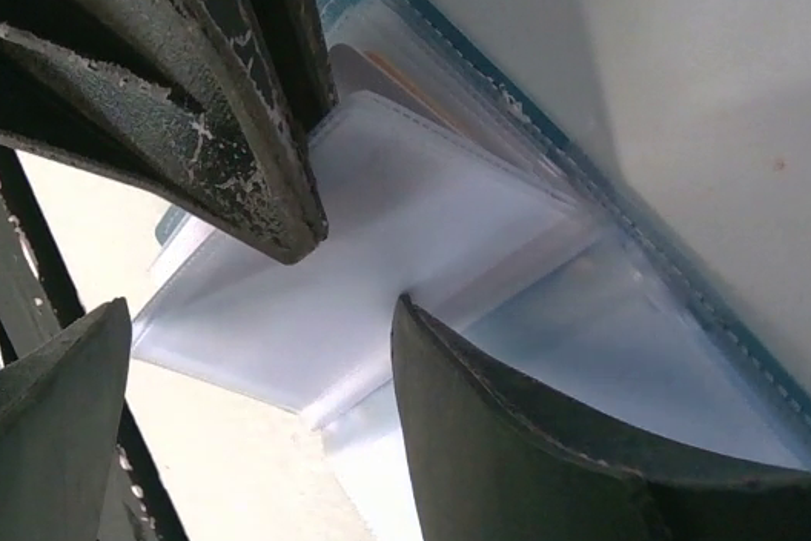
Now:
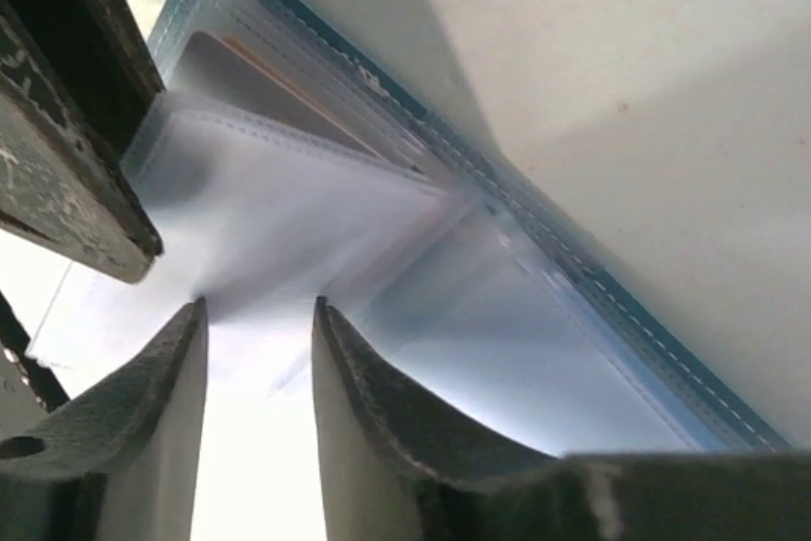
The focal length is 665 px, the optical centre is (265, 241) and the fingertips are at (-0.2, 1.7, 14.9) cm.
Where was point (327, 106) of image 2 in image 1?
[466, 126]
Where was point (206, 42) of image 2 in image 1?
[348, 54]
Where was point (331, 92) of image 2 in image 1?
[472, 113]
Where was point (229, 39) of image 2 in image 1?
[372, 54]
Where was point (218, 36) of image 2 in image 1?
[361, 50]
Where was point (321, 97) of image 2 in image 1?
[461, 117]
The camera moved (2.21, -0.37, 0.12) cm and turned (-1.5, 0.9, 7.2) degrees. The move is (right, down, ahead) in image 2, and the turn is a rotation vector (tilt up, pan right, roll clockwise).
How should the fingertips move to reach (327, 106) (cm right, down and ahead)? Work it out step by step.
Match in image 1: (466, 126)
Lens distortion: small
Without the rotation = (466, 126) rotated by (1.5, -0.9, -7.2) degrees = (439, 85)
Parallax in x = 439 - 327 = 112 px
Pixels from centre = 439 - 265 = 174 px
Depth = (focal length * move right - pixels from centre * move ahead) / parallax = (665 * 2.21 - 174 * 0.12) / 112 = (1469.65 - 20.88) / 112 = 1448.77 / 112 = 12.9 cm
Right of the camera = (x - centre x) * depth / focal length = (327 - 265) * 12.9 / 665 = 1.2 cm
Down from the camera = (y - centre y) * depth / focal length = (106 - 241) * 12.9 / 665 = -2.6 cm
From the fingertips = (right, down, depth) - fingertips = (1.2, -2.6, 12.9) - (-0.2, 1.7, 14.9) = (1.4, -4.3, -2.0) cm
Between the fingers? no
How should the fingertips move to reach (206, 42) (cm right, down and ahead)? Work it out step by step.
Match in image 1: (348, 54)
Lens distortion: small
Without the rotation = (348, 54) rotated by (1.5, -0.9, -7.2) degrees = (313, 27)
Parallax in x = 313 - 206 = 107 px
Pixels from centre = 313 - 265 = 48 px
Depth = (focal length * move right - pixels from centre * move ahead) / parallax = (665 * 2.21 - 48 * 0.12) / 107 = (1469.65 - 5.76) / 107 = 1463.89 / 107 = 13.7 cm
Right of the camera = (x - centre x) * depth / focal length = (206 - 265) * 13.7 / 665 = -1.2 cm
Down from the camera = (y - centre y) * depth / focal length = (42 - 241) * 13.7 / 665 = -4.1 cm
From the fingertips = (right, down, depth) - fingertips = (-1.2, -4.1, 13.7) - (-0.2, 1.7, 14.9) = (-1.0, -5.8, -1.2) cm
Between the fingers? no
